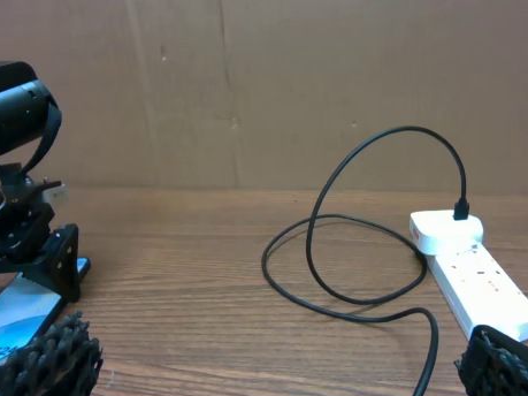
how far ahead along the gripper direction is the phone near (22,311)
Answer in a sentence.
=> It's 21.9 centimetres.
Relative to my fingertips, how far to the side is the phone near (22,311)? Answer in a sentence.
=> My estimate is 26.6 centimetres left.
